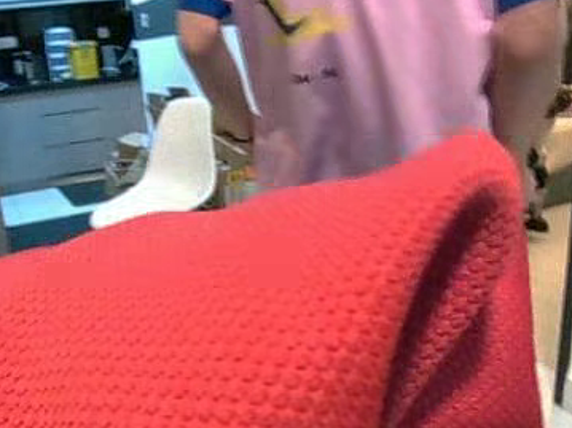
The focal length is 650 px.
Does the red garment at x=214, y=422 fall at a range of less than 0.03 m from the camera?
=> No.
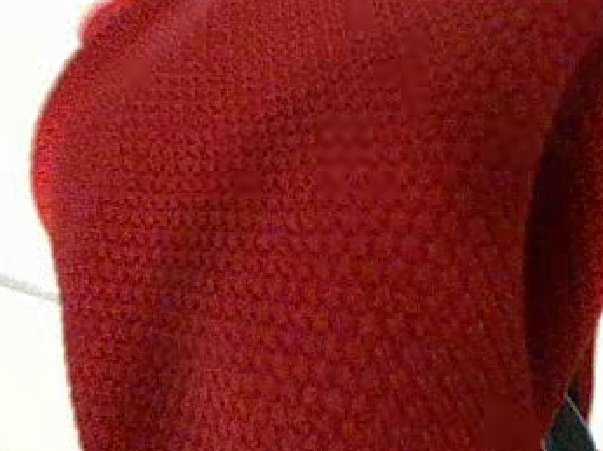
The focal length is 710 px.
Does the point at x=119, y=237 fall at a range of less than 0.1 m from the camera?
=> Yes.
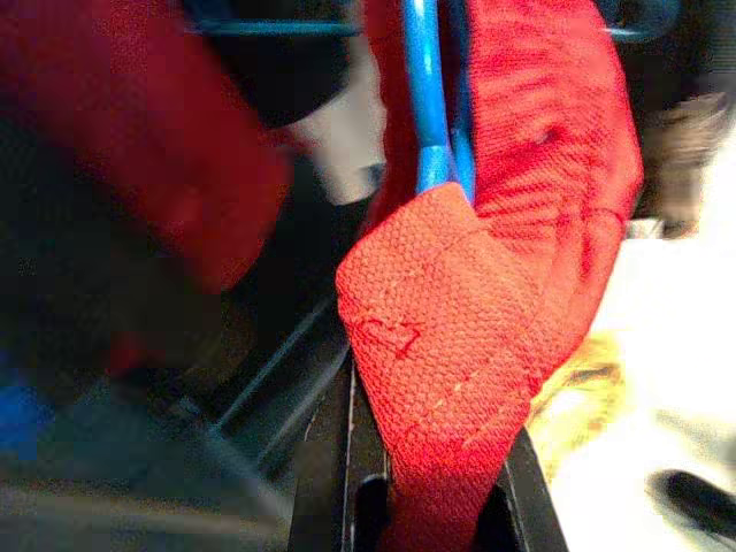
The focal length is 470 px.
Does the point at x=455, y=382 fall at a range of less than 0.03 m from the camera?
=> No.
